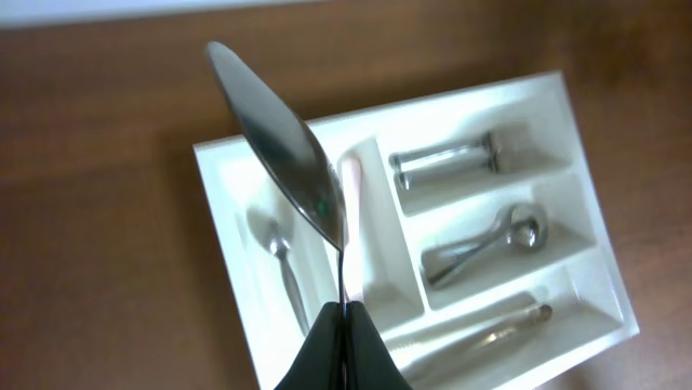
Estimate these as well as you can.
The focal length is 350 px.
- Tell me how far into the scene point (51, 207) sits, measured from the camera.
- Around 327 mm
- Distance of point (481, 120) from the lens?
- Around 441 mm
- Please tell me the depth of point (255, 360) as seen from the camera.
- Around 314 mm
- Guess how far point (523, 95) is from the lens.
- Around 423 mm
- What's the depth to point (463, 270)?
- Around 411 mm
